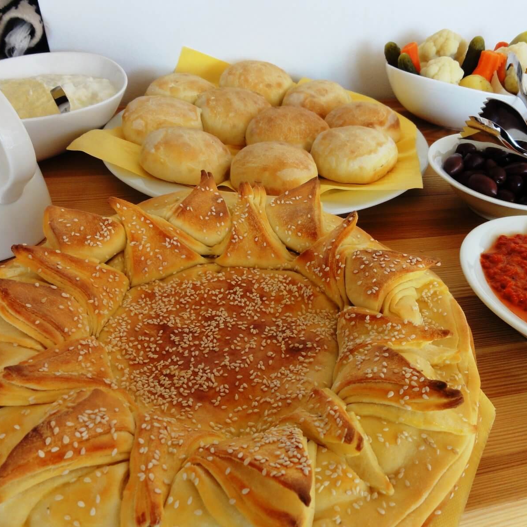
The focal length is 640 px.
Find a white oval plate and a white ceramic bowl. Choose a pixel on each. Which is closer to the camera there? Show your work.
White oval plate: pixel (328, 199), depth ≈ 60.3 cm
White ceramic bowl: pixel (450, 99), depth ≈ 72.8 cm
Comparison: 60.3 < 72.8
Closer to the camera: white oval plate
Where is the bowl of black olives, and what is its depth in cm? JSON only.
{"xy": [503, 181], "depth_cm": 59.5}
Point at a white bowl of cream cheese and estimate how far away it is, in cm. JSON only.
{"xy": [80, 95], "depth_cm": 66.6}
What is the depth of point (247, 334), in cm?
42.9
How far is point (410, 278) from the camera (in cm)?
44.3
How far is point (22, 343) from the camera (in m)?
0.389
